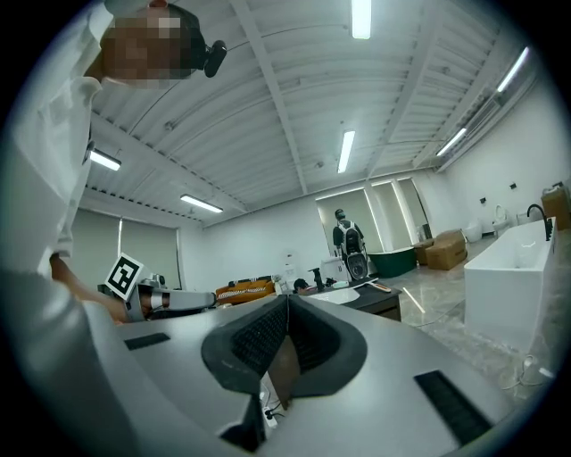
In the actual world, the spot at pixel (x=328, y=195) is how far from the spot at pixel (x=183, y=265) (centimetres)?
Approximately 487.5 cm.
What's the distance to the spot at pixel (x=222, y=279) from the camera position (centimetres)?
I'd say 405.6 cm.
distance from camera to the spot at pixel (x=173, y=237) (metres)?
About 3.467 m.
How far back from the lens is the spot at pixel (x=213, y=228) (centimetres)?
Looks like 443.5 cm.
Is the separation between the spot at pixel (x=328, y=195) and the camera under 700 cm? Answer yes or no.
yes
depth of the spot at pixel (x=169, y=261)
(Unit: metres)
Roughly 3.171 m.
